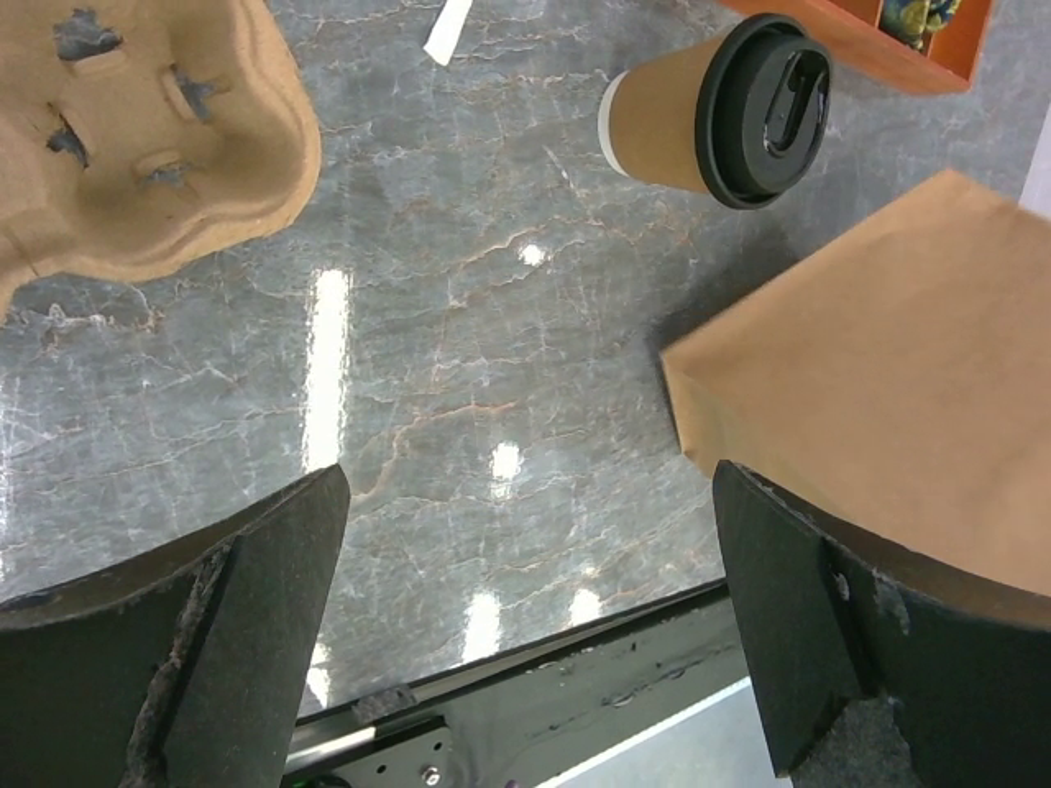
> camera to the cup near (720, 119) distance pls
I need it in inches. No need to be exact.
12 in
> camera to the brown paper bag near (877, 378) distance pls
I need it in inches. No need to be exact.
14 in
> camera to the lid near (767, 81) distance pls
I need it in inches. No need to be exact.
12 in
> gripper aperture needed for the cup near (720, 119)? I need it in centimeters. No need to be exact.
12 cm
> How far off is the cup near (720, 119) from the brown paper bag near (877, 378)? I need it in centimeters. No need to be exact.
17 cm
